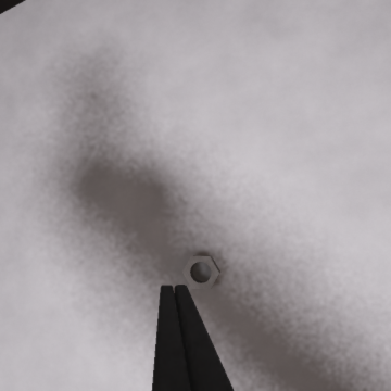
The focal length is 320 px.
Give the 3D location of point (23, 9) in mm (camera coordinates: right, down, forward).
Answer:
(-246, -266, 425)

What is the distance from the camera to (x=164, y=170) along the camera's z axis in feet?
1.180

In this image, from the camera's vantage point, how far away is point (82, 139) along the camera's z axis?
14.98 inches

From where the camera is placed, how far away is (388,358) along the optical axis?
12.04 inches

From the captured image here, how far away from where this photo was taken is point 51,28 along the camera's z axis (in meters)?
0.412

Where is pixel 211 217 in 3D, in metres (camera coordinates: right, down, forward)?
(0.014, 0.024, 0.345)

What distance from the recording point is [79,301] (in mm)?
350

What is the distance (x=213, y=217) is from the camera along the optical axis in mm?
344

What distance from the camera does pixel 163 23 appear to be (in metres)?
0.388

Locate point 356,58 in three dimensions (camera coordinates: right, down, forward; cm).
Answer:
(15.9, -13.8, 34.9)

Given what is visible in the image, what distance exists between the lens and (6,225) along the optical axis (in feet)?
1.241

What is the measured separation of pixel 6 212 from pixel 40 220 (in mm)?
54

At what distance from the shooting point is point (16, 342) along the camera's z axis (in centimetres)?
35.3

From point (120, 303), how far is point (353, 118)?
0.307 metres
